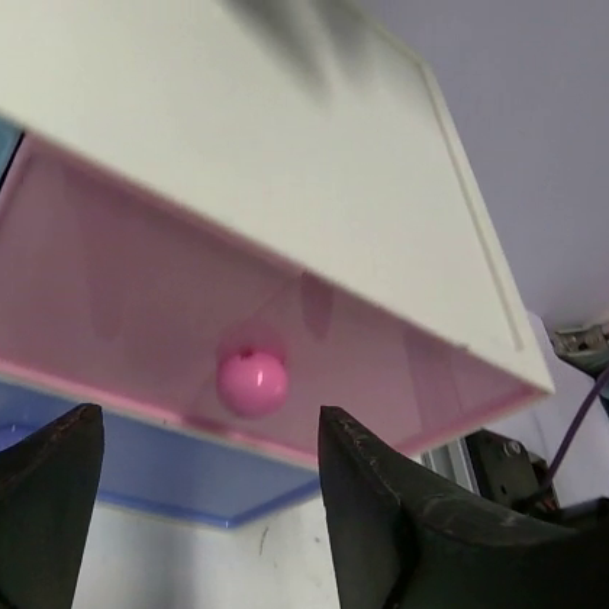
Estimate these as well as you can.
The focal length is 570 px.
The pink knob width? Measure in inches. Reply in plain English. Answer: I'd estimate 0.8 inches.
Can you estimate how far the drawer at (109, 276) is from the pink knob at (253, 380)? Measure in inches. Reply in plain English. Answer: The distance is about 2.0 inches.
Pick the farther one: the drawer or the pink knob. Reply in plain English. Answer: The pink knob is the more distant one.
